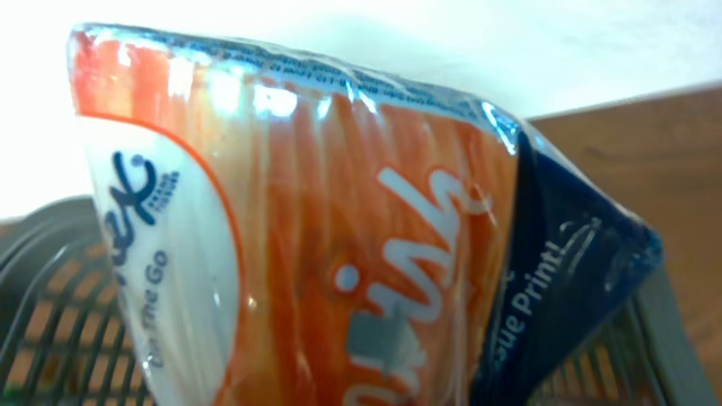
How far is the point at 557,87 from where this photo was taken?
0.512 metres

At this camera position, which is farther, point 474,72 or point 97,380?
point 474,72

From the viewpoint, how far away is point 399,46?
405 mm

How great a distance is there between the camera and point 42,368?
0.879 ft

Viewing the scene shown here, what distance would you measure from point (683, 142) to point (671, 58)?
11.7cm

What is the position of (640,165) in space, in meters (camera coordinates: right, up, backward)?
(0.392, 0.050, -0.503)

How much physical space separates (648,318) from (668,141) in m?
0.462

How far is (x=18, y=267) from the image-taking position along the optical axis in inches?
10.04

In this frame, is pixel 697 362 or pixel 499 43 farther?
pixel 499 43

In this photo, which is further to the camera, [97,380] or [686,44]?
[686,44]

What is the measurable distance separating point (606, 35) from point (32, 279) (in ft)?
2.023

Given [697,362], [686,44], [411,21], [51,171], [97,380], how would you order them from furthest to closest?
1. [51,171]
2. [686,44]
3. [411,21]
4. [97,380]
5. [697,362]

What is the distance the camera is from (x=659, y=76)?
1.698 ft

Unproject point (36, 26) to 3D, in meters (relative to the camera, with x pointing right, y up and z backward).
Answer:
(-0.287, 0.157, -0.325)

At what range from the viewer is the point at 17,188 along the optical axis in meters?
0.550

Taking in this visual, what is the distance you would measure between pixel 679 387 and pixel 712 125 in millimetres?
524

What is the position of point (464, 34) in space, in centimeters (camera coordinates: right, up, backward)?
(11.9, 18.7, -40.8)

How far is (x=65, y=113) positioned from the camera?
423 millimetres

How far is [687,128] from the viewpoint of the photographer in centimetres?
51.5

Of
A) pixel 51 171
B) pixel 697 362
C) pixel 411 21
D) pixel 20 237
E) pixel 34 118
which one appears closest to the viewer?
pixel 697 362

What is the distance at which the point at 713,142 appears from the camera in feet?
1.642

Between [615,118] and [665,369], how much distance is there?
1.579ft

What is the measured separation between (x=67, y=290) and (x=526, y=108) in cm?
58.4
